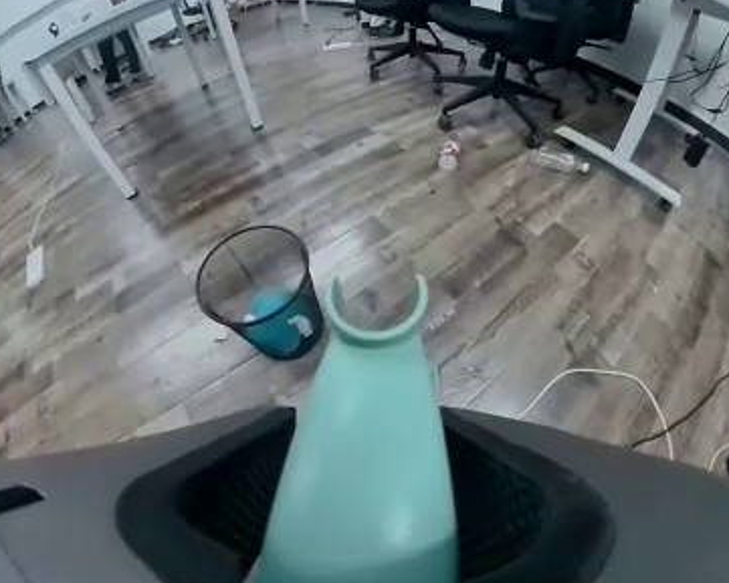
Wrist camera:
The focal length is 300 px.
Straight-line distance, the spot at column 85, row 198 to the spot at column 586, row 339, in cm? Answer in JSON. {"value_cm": 218.9}
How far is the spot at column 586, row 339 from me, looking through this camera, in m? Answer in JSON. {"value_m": 0.690}
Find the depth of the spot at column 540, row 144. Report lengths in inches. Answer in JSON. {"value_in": 42.5}
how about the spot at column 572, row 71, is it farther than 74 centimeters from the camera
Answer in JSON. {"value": true}
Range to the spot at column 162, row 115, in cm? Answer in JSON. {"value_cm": 161.6}
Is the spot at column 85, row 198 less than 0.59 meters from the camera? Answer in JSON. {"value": false}
